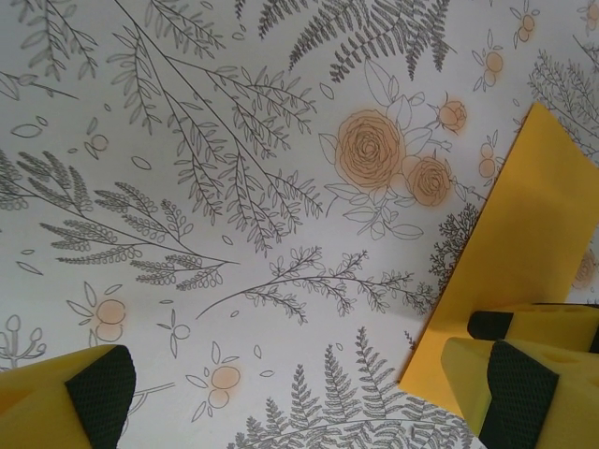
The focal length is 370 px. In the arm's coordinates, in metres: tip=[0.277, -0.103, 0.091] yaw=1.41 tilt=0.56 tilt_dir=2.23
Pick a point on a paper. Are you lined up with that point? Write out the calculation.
Paper: pixel (524, 234)
Spot straight below the gripper: (240, 293)
Offset right in the picture: about 0.181 m
Offset up in the picture: about 0.019 m
Picture right, in the arm's axes = (cos(yaw), sin(yaw)) = (cos(1.41), sin(1.41)) = (0.160, 0.987)
Picture up, in the arm's axes = (-sin(yaw), cos(yaw)) = (-0.987, 0.160)
Move = offset right * picture right + offset up * picture up = 0.181 * (0.160, 0.987) + 0.019 * (-0.987, 0.160) = (0.010, 0.182) m
Target = tip + move = (0.277, -0.103) + (0.010, 0.182) = (0.287, 0.079) m
Length of the move = sqrt(0.010^2 + 0.182^2) = 0.182 m
Lined up (within 0.02 m)? 0.182 >= 0.02, so no
